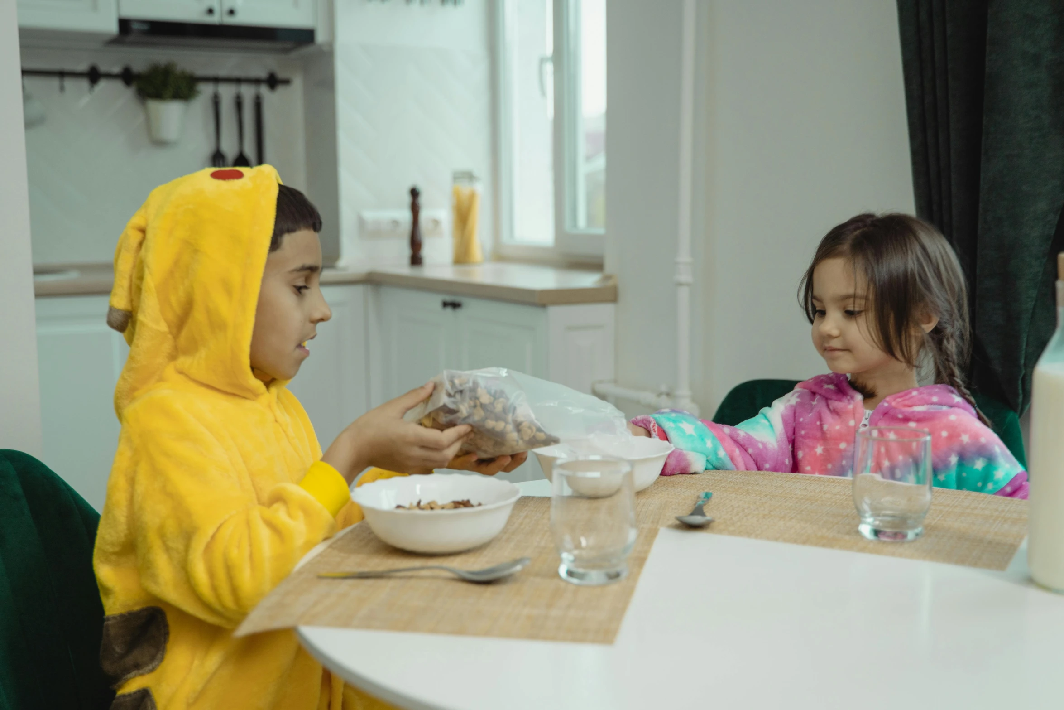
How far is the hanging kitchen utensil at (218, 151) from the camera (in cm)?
365.8
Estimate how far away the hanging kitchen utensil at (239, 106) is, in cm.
368.4
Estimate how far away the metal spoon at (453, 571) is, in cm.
84.3
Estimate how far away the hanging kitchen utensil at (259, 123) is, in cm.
371.5
